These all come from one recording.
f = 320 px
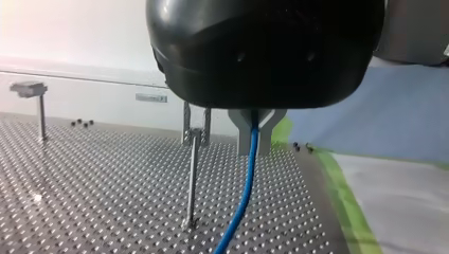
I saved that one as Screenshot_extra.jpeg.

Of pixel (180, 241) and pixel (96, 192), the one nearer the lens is pixel (180, 241).
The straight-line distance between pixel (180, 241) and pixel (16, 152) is 38.5 centimetres.
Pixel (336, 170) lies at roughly 63.5 centimetres from the camera.
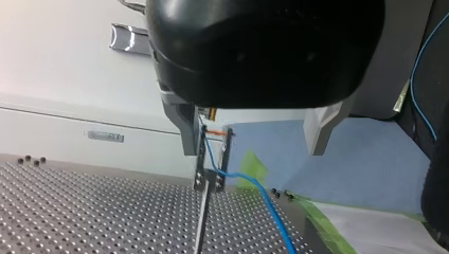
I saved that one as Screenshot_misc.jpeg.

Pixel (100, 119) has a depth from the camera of 114.2 centimetres.
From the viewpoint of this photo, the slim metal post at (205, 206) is 31.8 centimetres away.
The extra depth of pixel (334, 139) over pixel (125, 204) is 59.6 centimetres.
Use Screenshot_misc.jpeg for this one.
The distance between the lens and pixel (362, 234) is 57.3 centimetres.
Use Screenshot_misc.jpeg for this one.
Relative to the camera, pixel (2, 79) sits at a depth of 127.5 centimetres.
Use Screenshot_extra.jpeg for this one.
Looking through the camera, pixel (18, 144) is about 60.6 centimetres away.
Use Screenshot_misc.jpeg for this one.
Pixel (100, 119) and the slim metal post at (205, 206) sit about 93.9 centimetres from each other.
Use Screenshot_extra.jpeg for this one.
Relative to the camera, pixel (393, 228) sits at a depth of 45.2 centimetres.
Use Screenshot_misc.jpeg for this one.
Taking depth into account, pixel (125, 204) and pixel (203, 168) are 25.7 centimetres apart.
